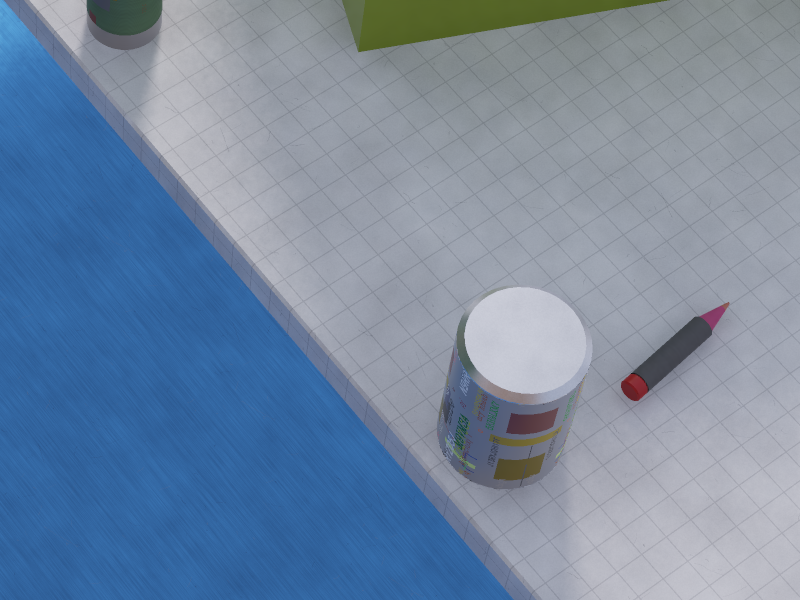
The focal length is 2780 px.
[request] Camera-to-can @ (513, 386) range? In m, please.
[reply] Roughly 1.48 m.
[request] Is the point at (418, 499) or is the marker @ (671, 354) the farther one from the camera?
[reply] The point at (418, 499).
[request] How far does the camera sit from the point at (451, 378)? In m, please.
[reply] Roughly 1.52 m.
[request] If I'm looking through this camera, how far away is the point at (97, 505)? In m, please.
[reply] Roughly 2.22 m.
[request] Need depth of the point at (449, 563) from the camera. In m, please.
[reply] Roughly 2.23 m.
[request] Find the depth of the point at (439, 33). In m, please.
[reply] Roughly 1.72 m.
